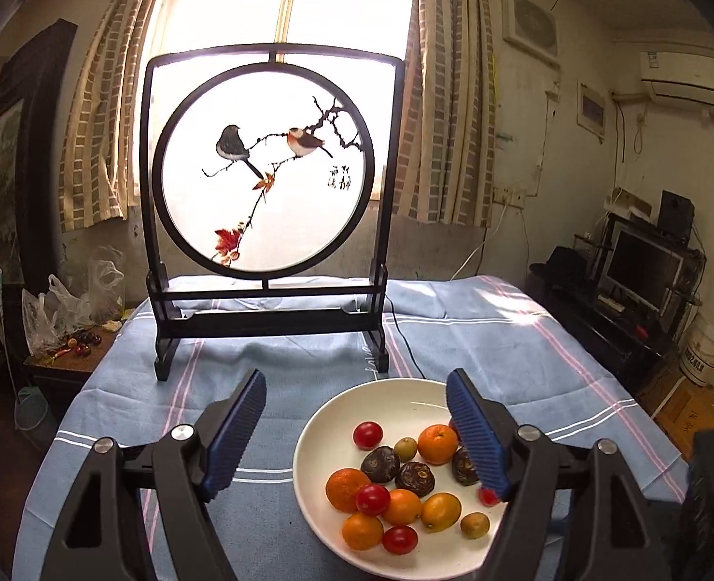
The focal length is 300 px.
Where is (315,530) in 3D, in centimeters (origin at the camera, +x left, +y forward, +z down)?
(3.4, 18.2, 19.5)

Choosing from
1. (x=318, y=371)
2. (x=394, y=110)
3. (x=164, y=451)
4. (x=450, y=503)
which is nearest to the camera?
(x=164, y=451)

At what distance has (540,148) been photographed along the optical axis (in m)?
1.069

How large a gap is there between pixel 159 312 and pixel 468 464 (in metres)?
0.450

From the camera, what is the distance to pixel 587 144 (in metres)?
1.074

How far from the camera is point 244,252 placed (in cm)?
38.6

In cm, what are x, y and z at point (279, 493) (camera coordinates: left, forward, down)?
(7.8, 23.9, 20.2)

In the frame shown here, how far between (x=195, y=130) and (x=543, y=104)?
4.704ft

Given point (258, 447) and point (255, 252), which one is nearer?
point (258, 447)

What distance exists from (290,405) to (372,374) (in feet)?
0.438

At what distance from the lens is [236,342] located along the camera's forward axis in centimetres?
45.2

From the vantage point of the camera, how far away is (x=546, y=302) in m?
1.164

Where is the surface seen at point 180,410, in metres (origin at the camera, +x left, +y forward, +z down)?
(0.225, 0.308, 0.152)

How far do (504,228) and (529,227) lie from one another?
0.159 meters

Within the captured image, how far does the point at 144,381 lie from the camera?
0.336m

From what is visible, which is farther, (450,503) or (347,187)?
(347,187)

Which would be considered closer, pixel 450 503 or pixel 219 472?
pixel 219 472

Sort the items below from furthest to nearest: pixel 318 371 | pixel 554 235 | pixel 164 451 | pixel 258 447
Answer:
pixel 554 235 > pixel 318 371 > pixel 258 447 > pixel 164 451

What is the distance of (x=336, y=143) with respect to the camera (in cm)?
36.4

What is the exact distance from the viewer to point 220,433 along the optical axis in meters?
0.074

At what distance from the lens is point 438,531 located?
8.03 inches

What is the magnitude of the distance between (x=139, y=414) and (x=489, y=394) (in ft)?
1.613

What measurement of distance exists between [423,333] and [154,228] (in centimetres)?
48.1
